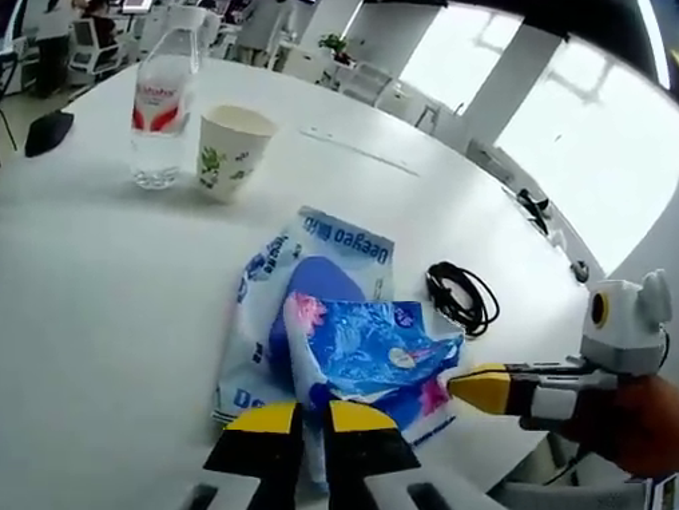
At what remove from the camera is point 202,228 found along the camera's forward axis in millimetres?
225

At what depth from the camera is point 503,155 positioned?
2.433 metres

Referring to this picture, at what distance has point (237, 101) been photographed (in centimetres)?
47.9

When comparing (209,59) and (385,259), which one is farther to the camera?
(209,59)

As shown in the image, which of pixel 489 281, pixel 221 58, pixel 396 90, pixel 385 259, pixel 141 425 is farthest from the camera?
pixel 396 90

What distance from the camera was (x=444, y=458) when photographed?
6.84 inches

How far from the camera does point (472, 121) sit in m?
2.764

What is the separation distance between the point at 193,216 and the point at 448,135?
168.0cm

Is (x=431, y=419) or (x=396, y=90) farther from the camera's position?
(x=396, y=90)

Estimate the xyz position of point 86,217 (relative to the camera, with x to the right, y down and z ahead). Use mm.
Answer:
(-215, -39, 168)

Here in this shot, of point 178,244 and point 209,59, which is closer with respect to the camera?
point 178,244

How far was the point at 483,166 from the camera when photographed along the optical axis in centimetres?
211.2

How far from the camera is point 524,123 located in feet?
7.319

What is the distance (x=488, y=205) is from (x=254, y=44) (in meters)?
2.461

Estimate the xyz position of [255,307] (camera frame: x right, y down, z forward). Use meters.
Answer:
(-0.060, 0.037, 0.195)

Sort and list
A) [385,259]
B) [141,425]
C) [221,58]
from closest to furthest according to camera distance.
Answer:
[141,425]
[385,259]
[221,58]

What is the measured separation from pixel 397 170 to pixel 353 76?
9.092ft

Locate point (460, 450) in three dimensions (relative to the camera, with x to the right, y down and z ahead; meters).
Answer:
(0.110, 0.164, 0.185)

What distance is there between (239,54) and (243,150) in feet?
9.049

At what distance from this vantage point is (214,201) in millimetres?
254

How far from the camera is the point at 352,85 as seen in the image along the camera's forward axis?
8.968 ft

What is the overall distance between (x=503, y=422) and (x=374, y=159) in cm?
49.4

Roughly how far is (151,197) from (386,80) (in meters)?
3.268
